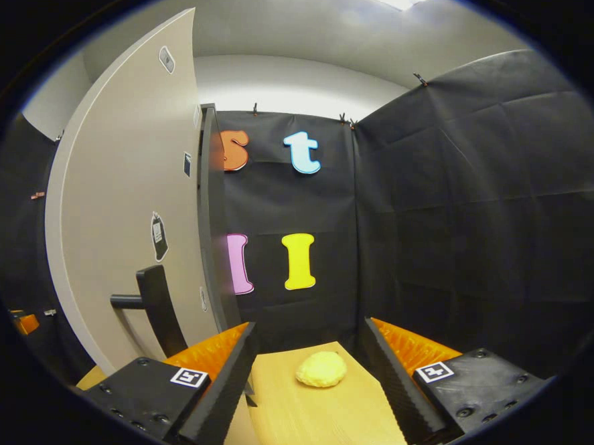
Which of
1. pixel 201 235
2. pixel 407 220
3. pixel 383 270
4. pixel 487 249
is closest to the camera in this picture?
pixel 201 235

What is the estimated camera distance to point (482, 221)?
46.9 cm

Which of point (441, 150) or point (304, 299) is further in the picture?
point (304, 299)

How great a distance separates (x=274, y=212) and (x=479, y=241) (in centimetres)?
87.0

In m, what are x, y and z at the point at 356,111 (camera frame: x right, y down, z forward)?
(0.416, -0.907, 1.309)

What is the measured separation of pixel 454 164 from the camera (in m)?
0.554

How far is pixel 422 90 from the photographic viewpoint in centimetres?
59.3

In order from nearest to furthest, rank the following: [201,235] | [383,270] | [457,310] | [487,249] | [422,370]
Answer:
[422,370]
[201,235]
[487,249]
[457,310]
[383,270]

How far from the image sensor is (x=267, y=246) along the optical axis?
39.67 inches

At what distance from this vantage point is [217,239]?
1.568 ft

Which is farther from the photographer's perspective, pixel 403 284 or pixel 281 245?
pixel 281 245

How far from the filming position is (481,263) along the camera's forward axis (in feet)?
1.533

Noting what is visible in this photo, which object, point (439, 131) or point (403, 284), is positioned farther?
point (403, 284)

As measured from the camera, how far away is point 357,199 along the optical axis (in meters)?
1.146

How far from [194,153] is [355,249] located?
988mm

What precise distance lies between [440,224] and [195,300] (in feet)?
2.495

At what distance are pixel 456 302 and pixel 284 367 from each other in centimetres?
70.7

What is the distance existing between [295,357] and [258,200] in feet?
2.723

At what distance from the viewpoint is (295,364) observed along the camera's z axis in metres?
0.694

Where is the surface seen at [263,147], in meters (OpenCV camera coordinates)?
(-0.173, -0.433, 1.026)

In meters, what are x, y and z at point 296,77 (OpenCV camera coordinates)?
(-0.020, -1.177, 1.206)

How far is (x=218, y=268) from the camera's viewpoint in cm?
43.1

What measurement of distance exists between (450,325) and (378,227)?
2.010 ft
